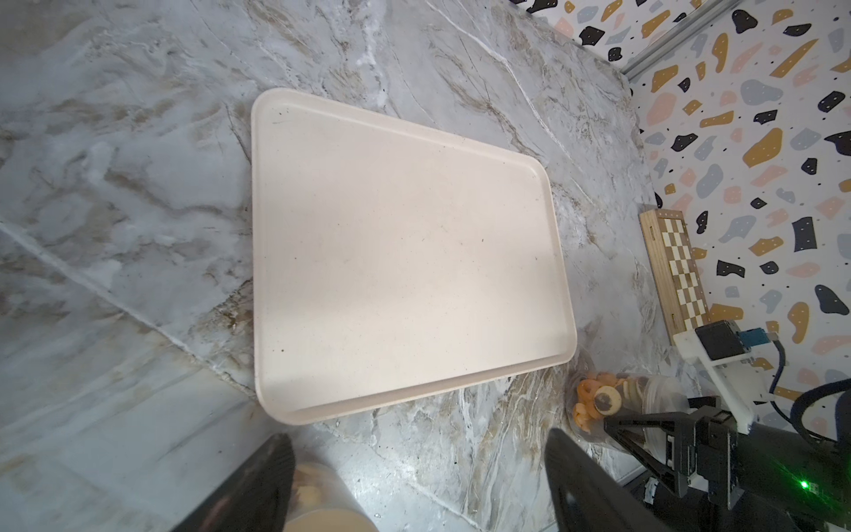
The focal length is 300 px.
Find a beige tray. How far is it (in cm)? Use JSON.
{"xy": [412, 298], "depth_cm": 30.1}
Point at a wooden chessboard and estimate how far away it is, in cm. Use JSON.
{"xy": [663, 224], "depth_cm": 56.1}
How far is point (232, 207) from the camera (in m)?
0.239
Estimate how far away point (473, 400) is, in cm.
31.9
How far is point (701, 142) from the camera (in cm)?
61.4
